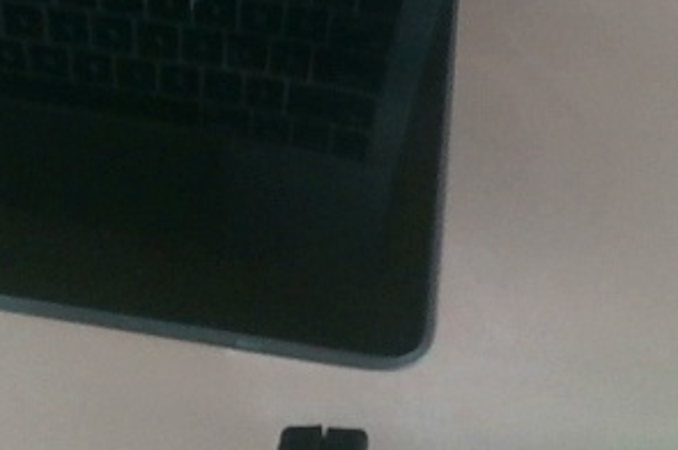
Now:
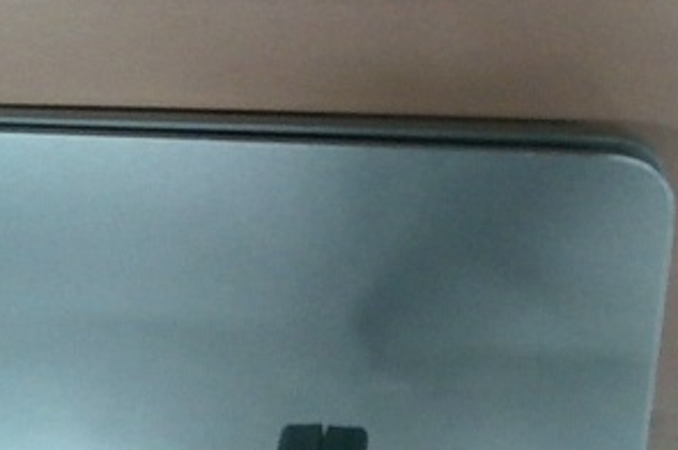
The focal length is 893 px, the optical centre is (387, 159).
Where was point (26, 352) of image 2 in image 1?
out of view
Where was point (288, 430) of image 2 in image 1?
on the gripper
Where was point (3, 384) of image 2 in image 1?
out of view
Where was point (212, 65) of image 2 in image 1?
out of view
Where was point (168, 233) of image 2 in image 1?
out of view
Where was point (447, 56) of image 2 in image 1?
out of view
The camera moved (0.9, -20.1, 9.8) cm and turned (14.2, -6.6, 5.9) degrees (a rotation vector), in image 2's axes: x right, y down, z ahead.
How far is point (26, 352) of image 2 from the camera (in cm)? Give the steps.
Match in image 1: out of view, so can't triangulate
Estimated depth ~ 18.1 cm
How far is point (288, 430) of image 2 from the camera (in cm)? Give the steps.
Match in image 1: it moves with the camera, so can't triangulate
Estimated depth ~ 15.7 cm
